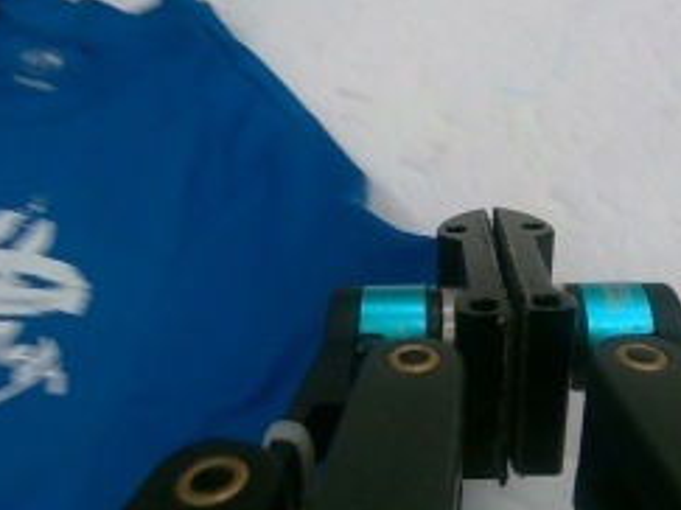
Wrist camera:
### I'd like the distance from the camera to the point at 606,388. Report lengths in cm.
6.4 cm

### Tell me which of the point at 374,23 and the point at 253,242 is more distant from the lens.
The point at 374,23

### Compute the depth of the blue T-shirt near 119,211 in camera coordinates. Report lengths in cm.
20.4 cm

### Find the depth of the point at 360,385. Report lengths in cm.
6.9 cm

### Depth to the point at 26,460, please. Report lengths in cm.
16.7 cm

